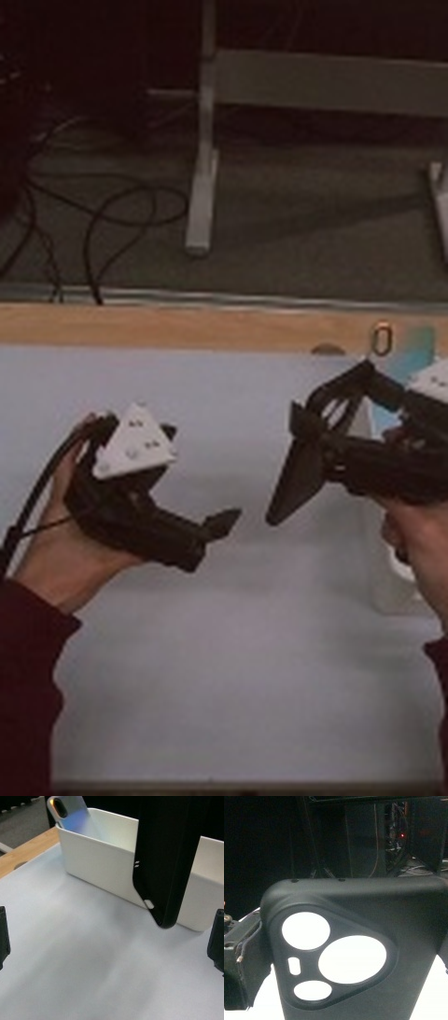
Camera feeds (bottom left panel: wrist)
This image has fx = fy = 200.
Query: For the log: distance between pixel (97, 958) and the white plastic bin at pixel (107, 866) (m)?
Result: 0.139 m
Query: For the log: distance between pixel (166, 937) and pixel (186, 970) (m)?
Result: 0.052 m
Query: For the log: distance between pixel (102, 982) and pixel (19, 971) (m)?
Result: 0.106 m
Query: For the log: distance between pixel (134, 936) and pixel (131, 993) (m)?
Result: 0.082 m
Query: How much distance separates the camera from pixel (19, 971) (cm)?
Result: 24.5 cm
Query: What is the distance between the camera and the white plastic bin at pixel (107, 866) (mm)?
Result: 312 mm
